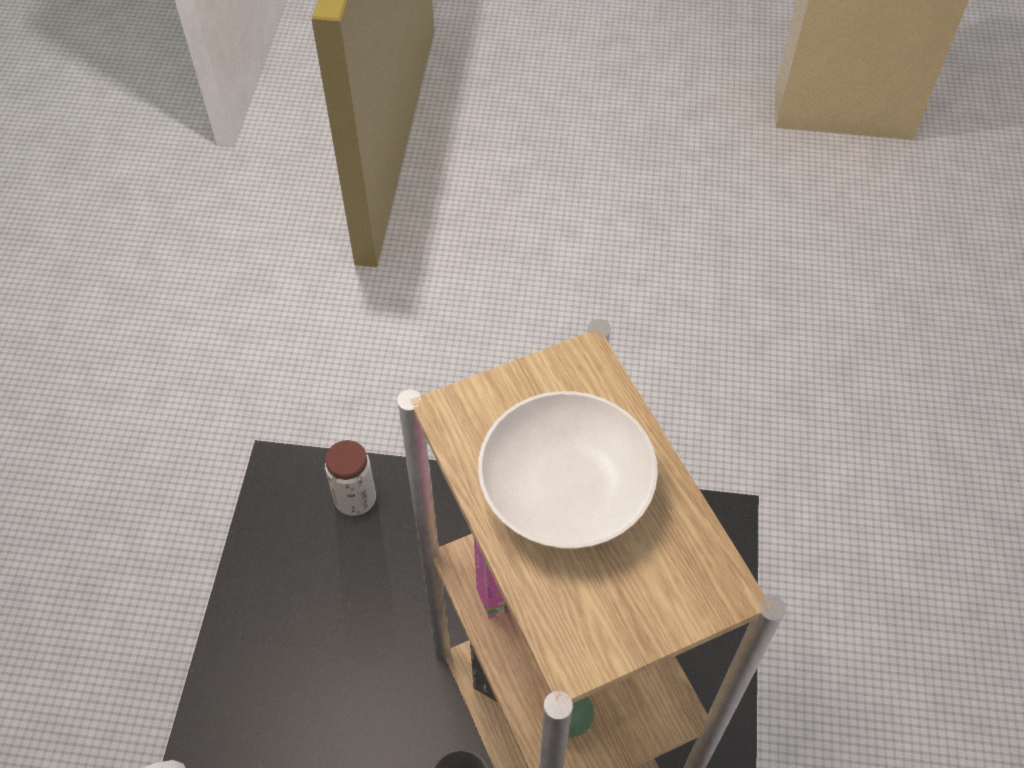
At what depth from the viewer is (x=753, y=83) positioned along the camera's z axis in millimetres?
3286

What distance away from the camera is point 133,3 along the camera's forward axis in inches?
136.73

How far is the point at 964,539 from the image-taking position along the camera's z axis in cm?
249.9

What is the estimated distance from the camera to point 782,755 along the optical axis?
2.244 meters

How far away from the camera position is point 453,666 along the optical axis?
1552 millimetres

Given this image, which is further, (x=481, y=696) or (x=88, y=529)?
(x=88, y=529)

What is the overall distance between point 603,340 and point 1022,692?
1686 millimetres

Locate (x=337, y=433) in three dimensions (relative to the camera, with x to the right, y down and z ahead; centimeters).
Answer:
(-39.9, 11.3, 264.4)

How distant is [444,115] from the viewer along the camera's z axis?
321.3 cm

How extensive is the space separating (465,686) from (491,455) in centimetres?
65.6

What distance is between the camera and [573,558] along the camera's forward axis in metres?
0.953

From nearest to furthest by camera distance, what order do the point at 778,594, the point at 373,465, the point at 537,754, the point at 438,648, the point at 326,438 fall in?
the point at 537,754 < the point at 438,648 < the point at 373,465 < the point at 778,594 < the point at 326,438

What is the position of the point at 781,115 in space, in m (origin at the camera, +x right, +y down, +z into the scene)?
(0.733, -0.730, 3.144)

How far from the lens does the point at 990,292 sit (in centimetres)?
287.3

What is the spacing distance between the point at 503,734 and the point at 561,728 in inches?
24.88

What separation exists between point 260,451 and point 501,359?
1.082m
